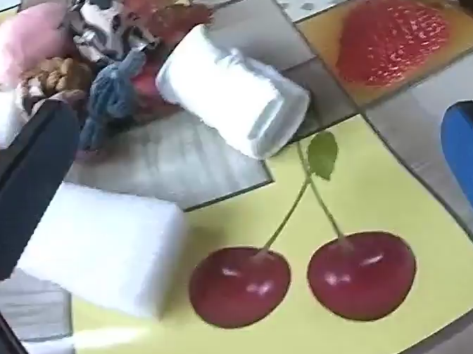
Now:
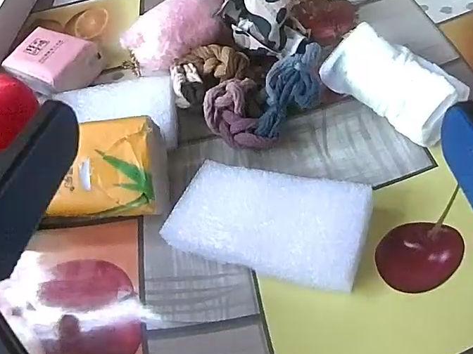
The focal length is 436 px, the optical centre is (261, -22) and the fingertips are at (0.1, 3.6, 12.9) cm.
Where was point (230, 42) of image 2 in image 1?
[74, 54]
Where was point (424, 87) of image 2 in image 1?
[248, 92]
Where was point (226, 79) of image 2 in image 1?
[62, 91]
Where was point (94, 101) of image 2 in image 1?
out of view
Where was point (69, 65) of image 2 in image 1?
out of view
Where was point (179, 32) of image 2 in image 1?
[21, 46]
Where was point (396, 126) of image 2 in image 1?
[224, 136]
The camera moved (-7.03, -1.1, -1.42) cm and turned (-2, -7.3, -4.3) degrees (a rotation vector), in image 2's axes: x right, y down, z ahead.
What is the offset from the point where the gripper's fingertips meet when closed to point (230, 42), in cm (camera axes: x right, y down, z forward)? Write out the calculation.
Match in image 1: (74, 54)
Lens distortion: too large to triangulate
Depth by eye ≈ 29.9 cm
Right of the camera = (x − centre x) × depth ÷ focal length = (230 − 261) × 29.9 ÷ 436 = -2.1 cm
Down from the camera = (y − centre y) × depth ÷ focal length = (42 − (-22)) × 29.9 ÷ 436 = 4.4 cm
Offset = (right, down, depth) − fingertips = (-2.1, 4.4, 29.9) − (0.1, 3.6, 12.9) = (-2.2, 0.8, 17.0) cm
Between the fingers? no
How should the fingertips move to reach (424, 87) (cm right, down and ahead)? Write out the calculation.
Match in image 1: (248, 92)
Lens distortion: too large to triangulate
Depth by eye ≈ 21.0 cm
Right of the camera ≈ 8.5 cm
Down from the camera ≈ 5.7 cm
Offset = (right, down, depth) − fingertips = (8.5, 5.7, 21.0) − (0.1, 3.6, 12.9) = (8.4, 2.1, 8.1) cm
Between the fingers? no
